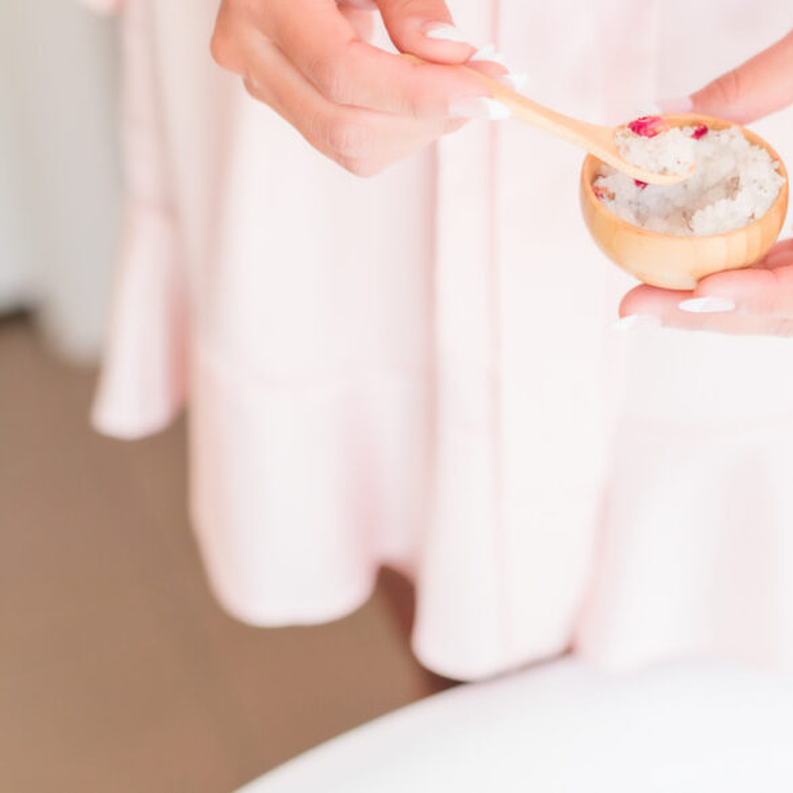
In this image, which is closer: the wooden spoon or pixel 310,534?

The wooden spoon

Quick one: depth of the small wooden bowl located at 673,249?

Roughly 57.9 cm

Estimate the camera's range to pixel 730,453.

Roughly 70.7 cm

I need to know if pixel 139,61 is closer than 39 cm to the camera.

No

